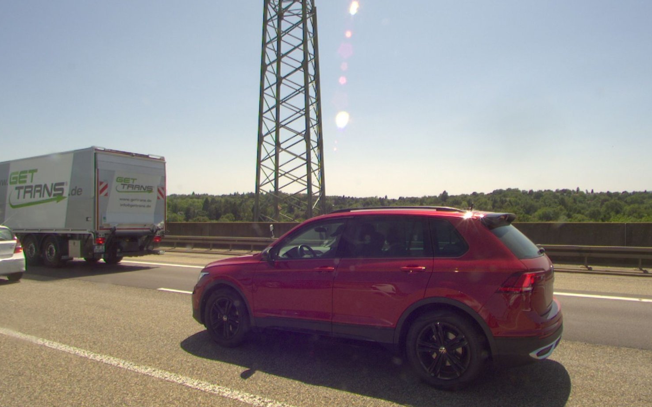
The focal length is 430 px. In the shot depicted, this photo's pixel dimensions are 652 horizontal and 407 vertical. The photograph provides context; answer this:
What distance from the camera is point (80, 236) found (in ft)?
46.8

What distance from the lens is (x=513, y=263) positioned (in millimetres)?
3740

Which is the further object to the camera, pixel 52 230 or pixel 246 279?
pixel 52 230

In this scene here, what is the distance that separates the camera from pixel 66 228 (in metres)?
13.7

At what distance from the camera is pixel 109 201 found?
520 inches

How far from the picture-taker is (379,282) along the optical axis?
4153 mm

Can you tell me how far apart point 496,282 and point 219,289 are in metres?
3.38

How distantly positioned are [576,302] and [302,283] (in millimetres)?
6248

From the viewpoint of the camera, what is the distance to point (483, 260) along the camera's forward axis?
382cm

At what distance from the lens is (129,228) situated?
13.8m

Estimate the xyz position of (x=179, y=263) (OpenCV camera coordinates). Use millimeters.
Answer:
(-5308, 2099, 15592)

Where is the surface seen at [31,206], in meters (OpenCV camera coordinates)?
(-10.14, 0.10, 14.87)

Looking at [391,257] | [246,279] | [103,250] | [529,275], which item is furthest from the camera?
[103,250]

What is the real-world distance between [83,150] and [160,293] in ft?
21.8

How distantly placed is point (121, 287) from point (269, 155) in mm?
42098

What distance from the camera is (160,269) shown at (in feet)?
45.3

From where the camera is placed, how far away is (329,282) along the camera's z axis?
14.6 feet

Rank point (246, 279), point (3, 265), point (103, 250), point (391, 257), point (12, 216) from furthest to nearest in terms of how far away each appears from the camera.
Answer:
point (12, 216), point (103, 250), point (3, 265), point (246, 279), point (391, 257)

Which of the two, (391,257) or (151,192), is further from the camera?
(151,192)

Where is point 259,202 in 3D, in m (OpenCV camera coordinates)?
(-7.41, -0.05, 48.03)

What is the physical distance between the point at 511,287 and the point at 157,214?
13.2 m

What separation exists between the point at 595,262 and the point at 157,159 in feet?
48.1

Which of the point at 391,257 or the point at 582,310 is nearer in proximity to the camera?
the point at 391,257
